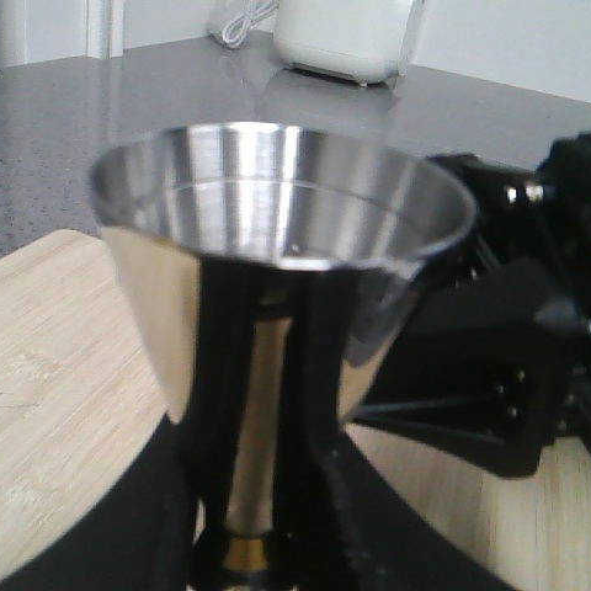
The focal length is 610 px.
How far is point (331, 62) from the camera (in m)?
0.894
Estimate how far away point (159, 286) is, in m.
0.066
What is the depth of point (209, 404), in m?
0.072
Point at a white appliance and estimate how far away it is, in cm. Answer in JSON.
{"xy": [352, 40], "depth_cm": 87.1}
